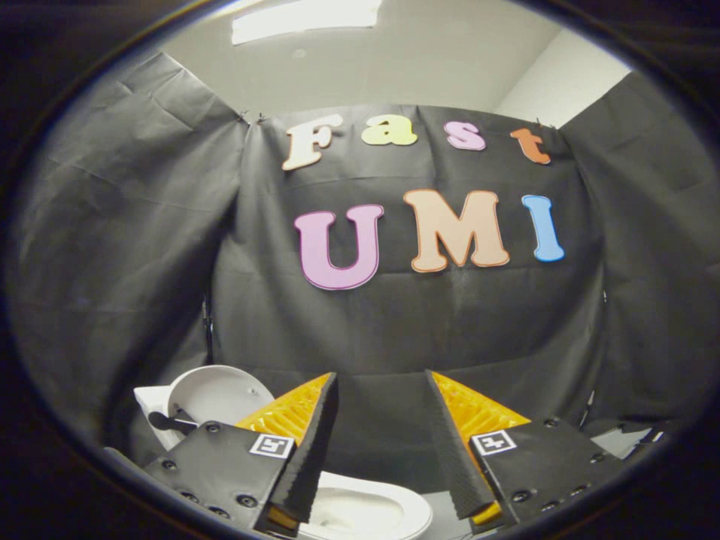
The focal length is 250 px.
> Find the toilet lid. Give the pixel, then the depth in metres.
x=217, y=394, 0.398 m
> What depth does the camera see pixel x=563, y=331 at? [metres]
0.627
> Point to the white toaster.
no white toaster visible
> Compute the depth of pixel x=478, y=244 in camera coordinates. [metres]
0.692
